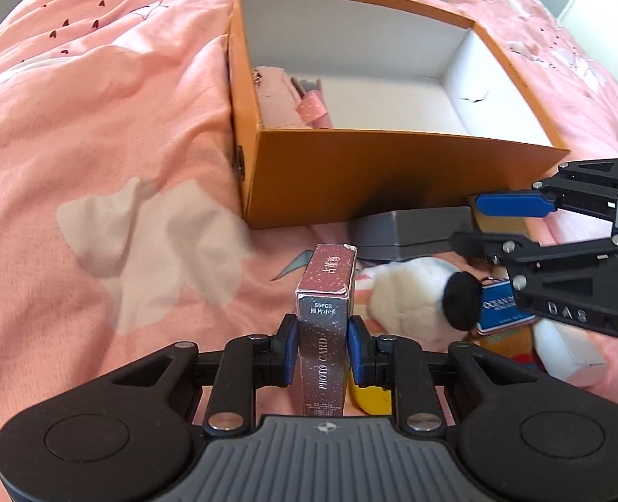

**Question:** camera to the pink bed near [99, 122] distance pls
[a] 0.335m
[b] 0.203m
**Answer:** b

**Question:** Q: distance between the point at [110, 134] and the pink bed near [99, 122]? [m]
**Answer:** 0.016m

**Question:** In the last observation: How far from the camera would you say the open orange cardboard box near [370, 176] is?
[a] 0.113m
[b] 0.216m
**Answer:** b

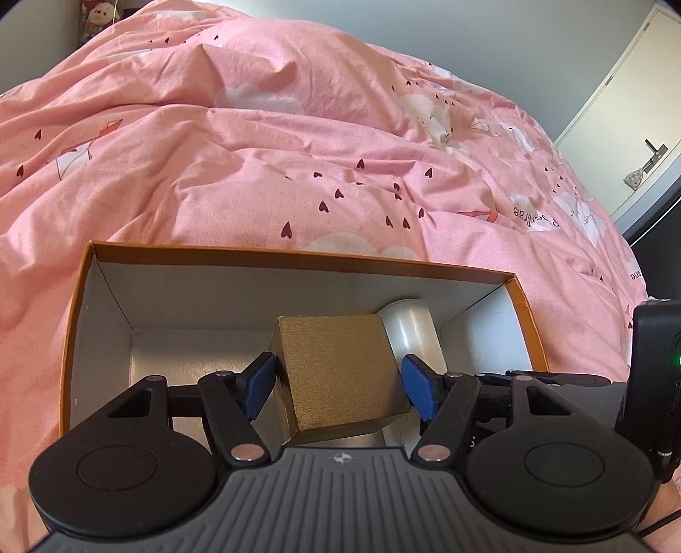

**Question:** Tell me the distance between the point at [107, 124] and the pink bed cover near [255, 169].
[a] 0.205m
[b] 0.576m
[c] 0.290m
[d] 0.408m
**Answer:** a

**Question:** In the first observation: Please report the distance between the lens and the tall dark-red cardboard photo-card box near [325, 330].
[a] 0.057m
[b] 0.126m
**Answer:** b

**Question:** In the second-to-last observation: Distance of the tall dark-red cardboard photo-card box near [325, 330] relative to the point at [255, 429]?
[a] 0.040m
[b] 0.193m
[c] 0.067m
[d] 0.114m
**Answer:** c

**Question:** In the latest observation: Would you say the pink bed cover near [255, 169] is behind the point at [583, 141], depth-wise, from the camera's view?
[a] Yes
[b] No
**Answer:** b

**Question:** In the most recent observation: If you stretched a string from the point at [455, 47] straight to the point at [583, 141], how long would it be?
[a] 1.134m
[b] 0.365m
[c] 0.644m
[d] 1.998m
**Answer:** a

